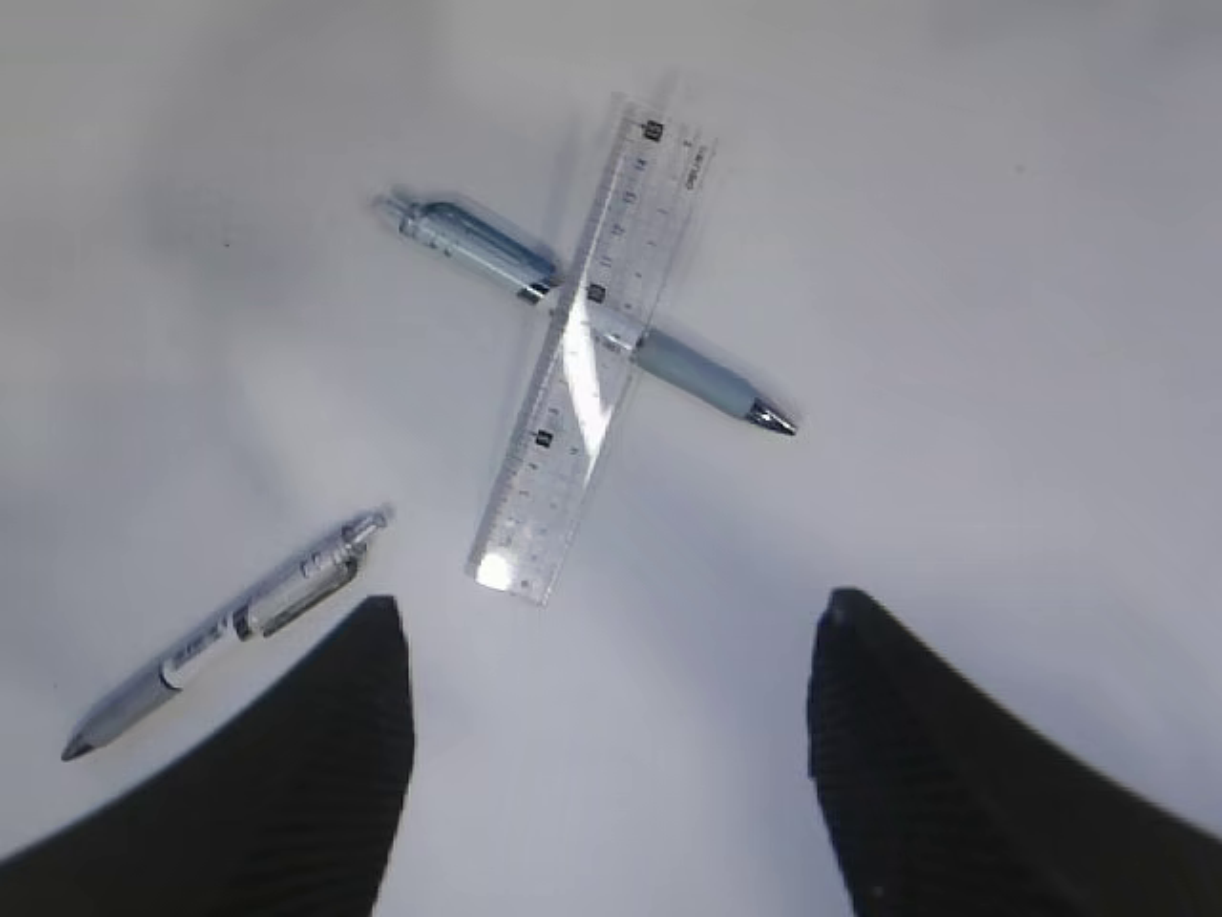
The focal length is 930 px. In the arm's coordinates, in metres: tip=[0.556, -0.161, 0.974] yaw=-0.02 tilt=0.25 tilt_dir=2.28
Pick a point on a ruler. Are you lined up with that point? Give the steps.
Ruler: at (655, 170)
Going straight down, the gripper lands at: (691, 372)
Offset right in the picture ≈ -0.013 m
Offset up in the picture ≈ 0.060 m
Picture right, in the arm's axes = (cos(yaw), sin(yaw)) = (cos(-0.02), sin(-0.02)) = (1.000, -0.020)
Picture up, in the arm's axes = (-sin(yaw), cos(yaw)) = (0.020, 1.000)
Move = offset right × picture right + offset up × picture up = -0.013 × (1.000, -0.020) + 0.060 × (0.020, 1.000) = (-0.012, 0.060) m
New position = tip + move = (0.556, -0.161) + (-0.012, 0.060) = (0.544, -0.101) m
Length of the move = √((-0.012)² + 0.060²) = 0.061 m
Lined up (within 0.02 m)? 0.061 ≥ 0.02, so no
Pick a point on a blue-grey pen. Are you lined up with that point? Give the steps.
Blue-grey pen: at (319, 572)
Going straight down, the gripper lands at: (691, 372)
Offset right in the picture ≈ -0.121 m
Offset up in the picture ≈ -0.069 m
Picture right, in the arm's axes = (cos(yaw), sin(yaw)) = (cos(-0.02), sin(-0.02)) = (1.000, -0.020)
Picture up, in the arm's axes = (-sin(yaw), cos(yaw)) = (0.020, 1.000)
Move = offset right × picture right + offset up × picture up = -0.121 × (1.000, -0.020) + (-0.069) × (0.020, 1.000) = (-0.122, -0.067) m
New position = tip + move = (0.556, -0.161) + (-0.122, -0.067) = (0.434, -0.228) m
Length of the move = √((-0.122)² + (-0.067)²) = 0.139 m
Lined up (within 0.02 m)? 0.139 ≥ 0.02, so no
